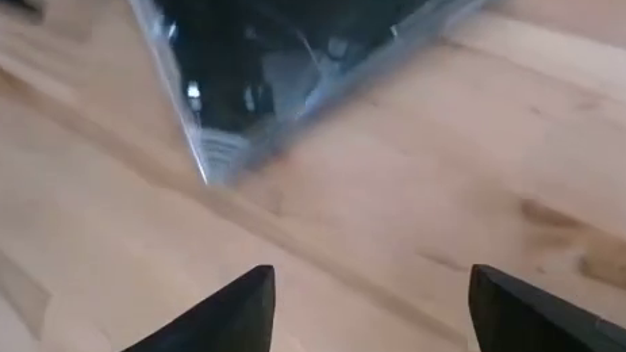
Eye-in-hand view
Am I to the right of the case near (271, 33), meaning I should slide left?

yes

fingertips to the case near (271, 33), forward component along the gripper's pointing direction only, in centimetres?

approximately 7.3 centimetres

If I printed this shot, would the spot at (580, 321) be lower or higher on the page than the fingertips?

lower

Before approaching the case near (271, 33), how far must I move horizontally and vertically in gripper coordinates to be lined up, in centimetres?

left by 3.4 centimetres, up by 5.8 centimetres

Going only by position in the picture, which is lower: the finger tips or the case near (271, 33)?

the finger tips

